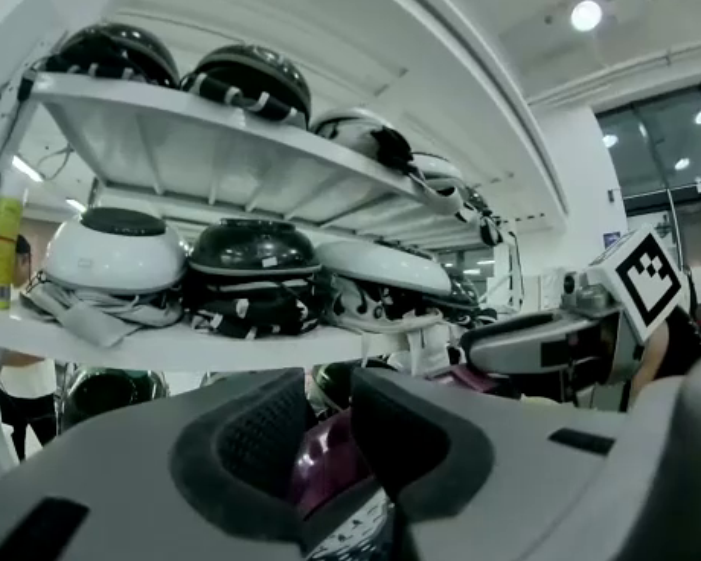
Give me the depth of point (337, 258). A rough figure will do.
Answer:
roughly 0.62 m
Give me the depth of point (282, 90). A rough figure will do.
Answer:
roughly 0.34 m
Give me the depth of point (255, 325). A rough figure will do.
Answer:
roughly 0.38 m
Give me the depth of point (310, 107). A rough figure will do.
Answer:
roughly 0.43 m
Give me the depth of point (395, 269). A rough figure will do.
Answer:
roughly 0.54 m
Give me the depth of point (483, 173). A rough figure will do.
Answer:
roughly 2.34 m
